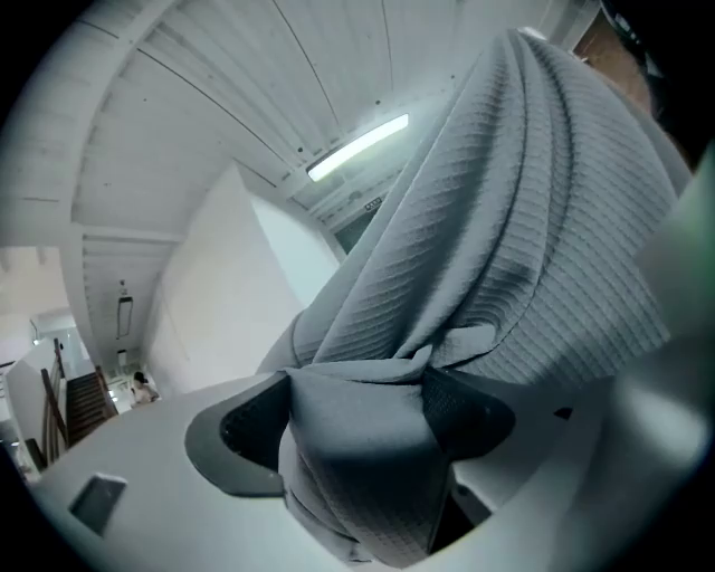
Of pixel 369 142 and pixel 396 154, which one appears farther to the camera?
pixel 396 154

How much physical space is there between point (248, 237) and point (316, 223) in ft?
5.535

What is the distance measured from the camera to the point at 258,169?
4.738ft

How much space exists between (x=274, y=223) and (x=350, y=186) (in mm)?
1562

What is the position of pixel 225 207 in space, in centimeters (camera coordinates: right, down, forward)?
(-116.1, -72.5, 119.3)

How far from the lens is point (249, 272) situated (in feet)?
3.818

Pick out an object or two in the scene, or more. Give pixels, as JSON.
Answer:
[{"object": "garment", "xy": [369, 446]}]

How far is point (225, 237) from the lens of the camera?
47.50 inches

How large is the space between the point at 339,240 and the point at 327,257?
1.643 metres

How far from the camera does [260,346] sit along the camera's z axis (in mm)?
1201

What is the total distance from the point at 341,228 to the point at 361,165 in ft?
4.992

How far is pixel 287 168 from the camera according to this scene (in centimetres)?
166.0

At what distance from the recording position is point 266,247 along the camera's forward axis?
111.4 centimetres

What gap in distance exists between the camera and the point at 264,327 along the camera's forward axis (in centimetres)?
117.5

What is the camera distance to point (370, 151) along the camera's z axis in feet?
6.785

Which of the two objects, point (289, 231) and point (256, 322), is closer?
point (256, 322)

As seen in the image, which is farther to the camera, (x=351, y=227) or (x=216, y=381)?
(x=351, y=227)

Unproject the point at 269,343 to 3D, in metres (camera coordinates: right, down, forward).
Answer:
(-0.657, 0.420, 1.174)
